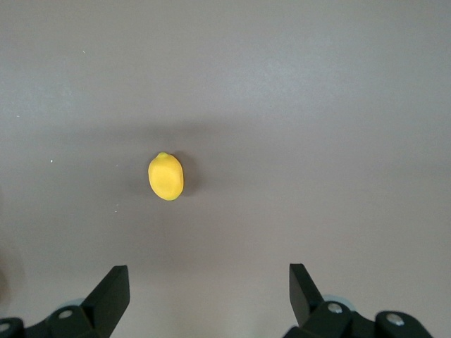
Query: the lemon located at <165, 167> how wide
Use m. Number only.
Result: 0.061
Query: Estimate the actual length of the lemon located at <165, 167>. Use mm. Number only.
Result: 89
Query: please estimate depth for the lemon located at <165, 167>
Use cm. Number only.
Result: 48.1
